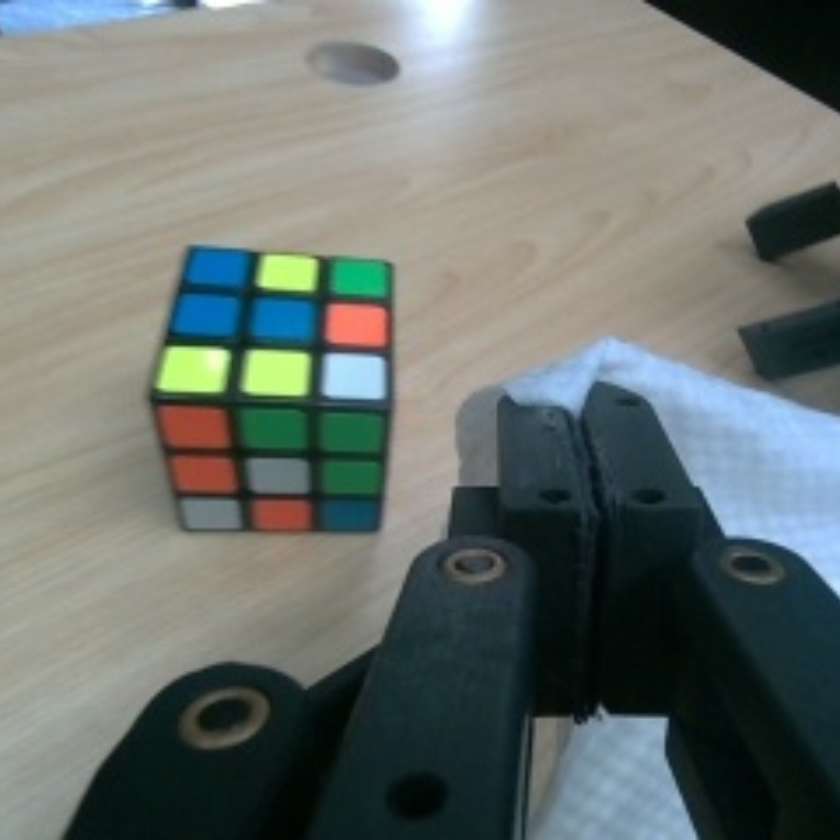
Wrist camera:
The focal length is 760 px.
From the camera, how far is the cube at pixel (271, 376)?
17.9 cm.
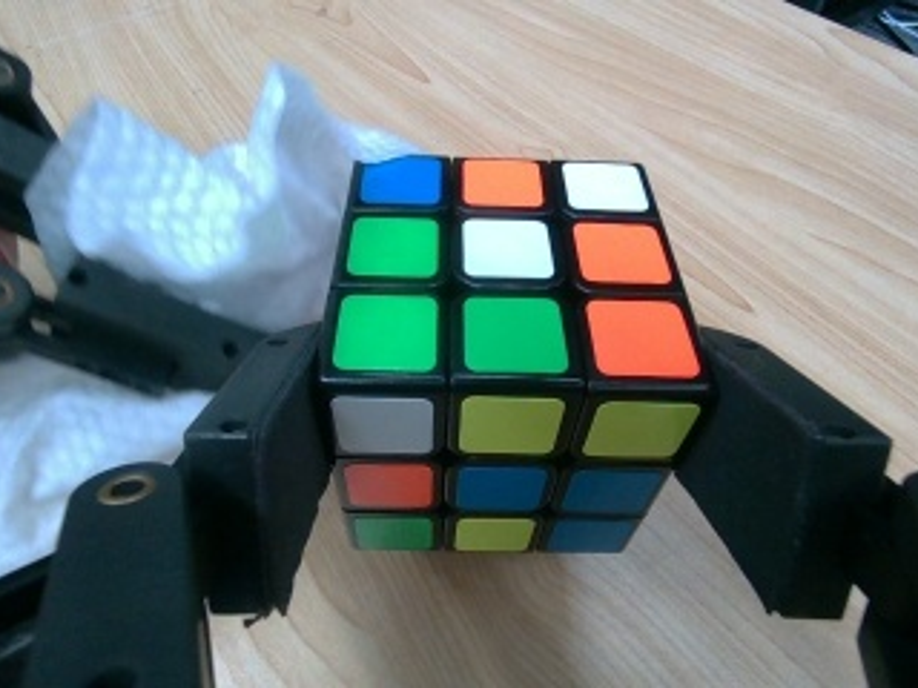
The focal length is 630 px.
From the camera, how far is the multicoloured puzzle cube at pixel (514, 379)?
7.5 cm.
